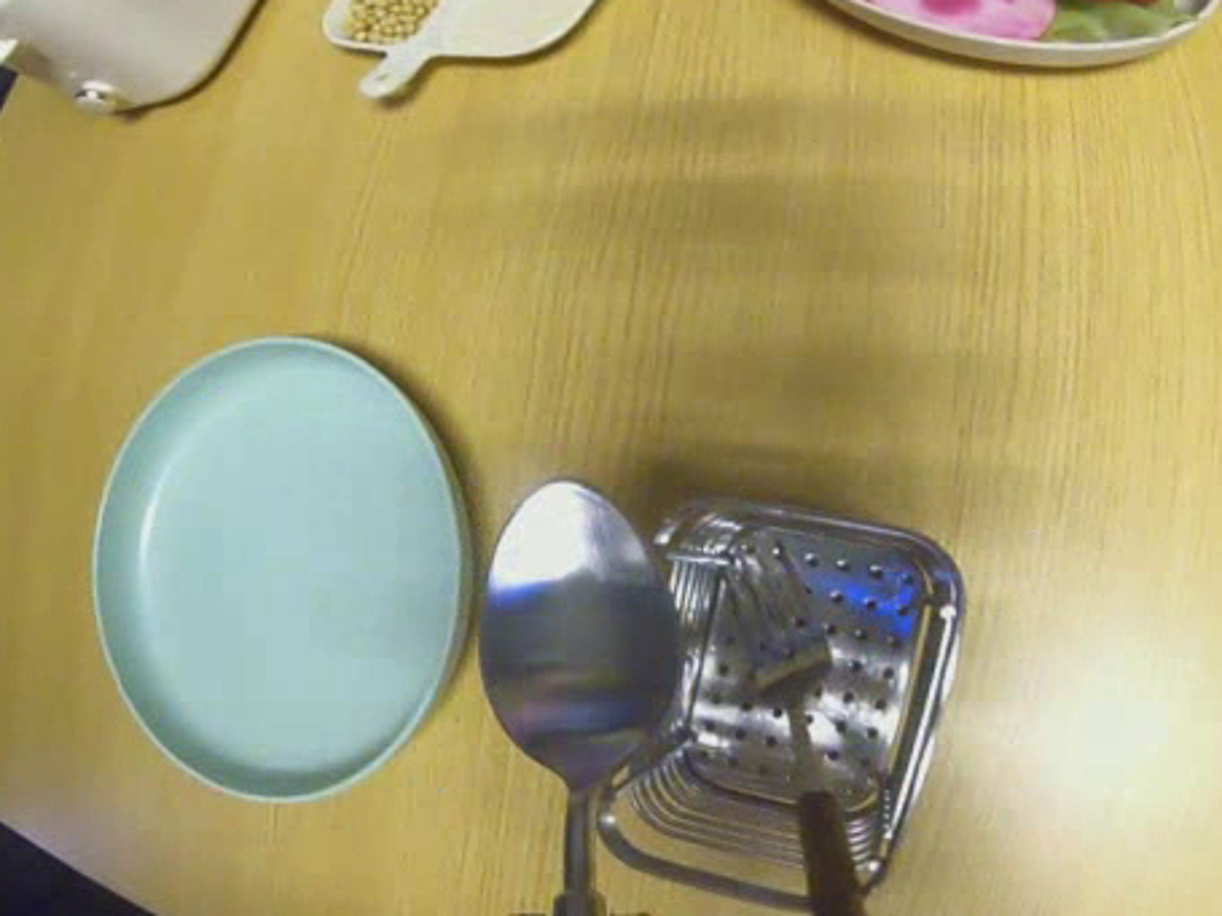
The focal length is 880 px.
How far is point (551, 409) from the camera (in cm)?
32.1
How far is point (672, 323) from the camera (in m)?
0.306
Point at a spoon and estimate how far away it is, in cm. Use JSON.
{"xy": [584, 648], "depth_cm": 14.6}
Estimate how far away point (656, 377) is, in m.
0.307
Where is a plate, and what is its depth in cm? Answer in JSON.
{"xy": [286, 527], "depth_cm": 35.5}
